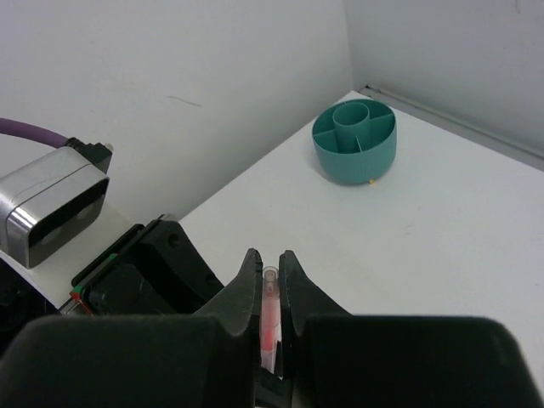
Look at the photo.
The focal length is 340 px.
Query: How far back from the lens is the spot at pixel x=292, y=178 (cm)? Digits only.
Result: 68.3
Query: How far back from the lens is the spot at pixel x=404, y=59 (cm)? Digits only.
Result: 72.6
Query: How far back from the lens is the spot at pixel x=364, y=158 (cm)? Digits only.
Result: 55.4
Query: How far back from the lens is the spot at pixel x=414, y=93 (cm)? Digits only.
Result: 76.2
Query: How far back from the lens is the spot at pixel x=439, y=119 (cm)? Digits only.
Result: 70.6
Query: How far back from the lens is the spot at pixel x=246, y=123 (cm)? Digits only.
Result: 78.1
